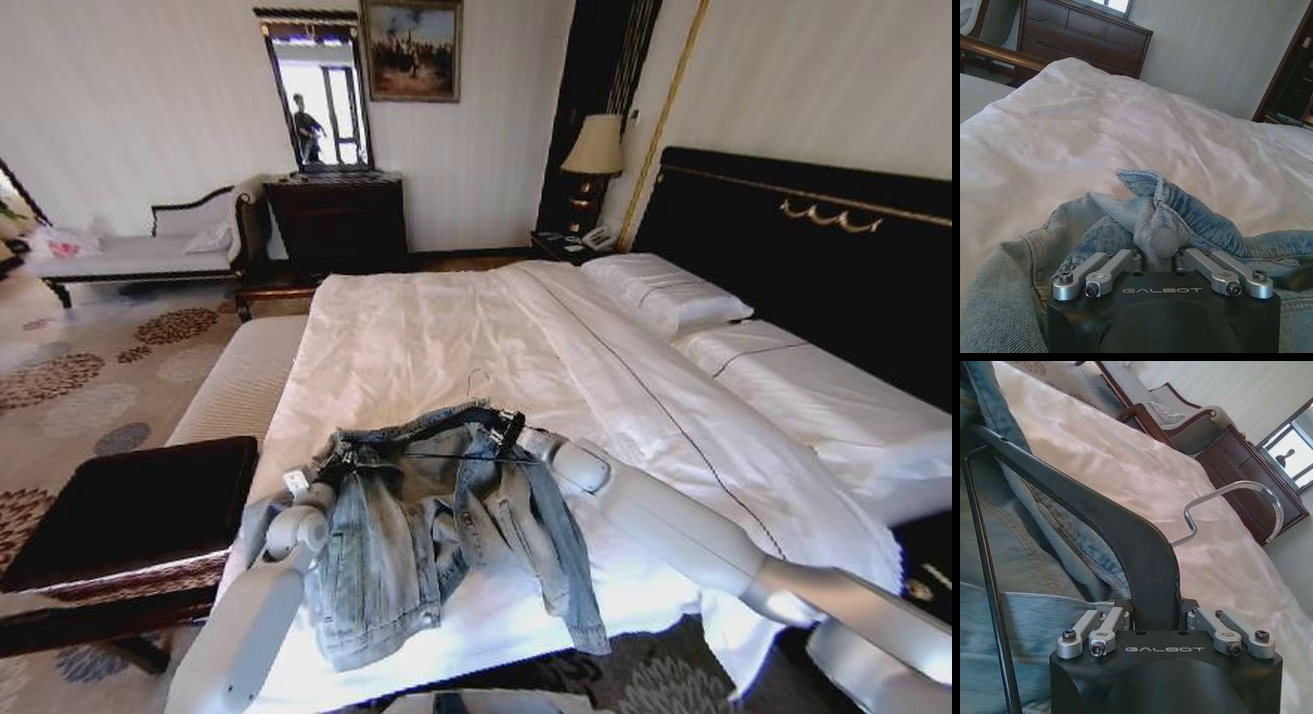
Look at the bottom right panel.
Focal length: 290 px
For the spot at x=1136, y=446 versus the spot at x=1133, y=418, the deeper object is the spot at x=1133, y=418.
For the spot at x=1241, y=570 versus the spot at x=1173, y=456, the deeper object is the spot at x=1173, y=456.
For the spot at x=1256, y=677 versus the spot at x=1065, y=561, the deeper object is the spot at x=1065, y=561.
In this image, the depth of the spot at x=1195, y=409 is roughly 338.0 centimeters.
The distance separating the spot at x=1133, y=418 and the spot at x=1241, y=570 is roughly 119.6 centimeters.
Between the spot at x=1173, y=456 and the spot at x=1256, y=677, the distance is 117.1 centimeters.
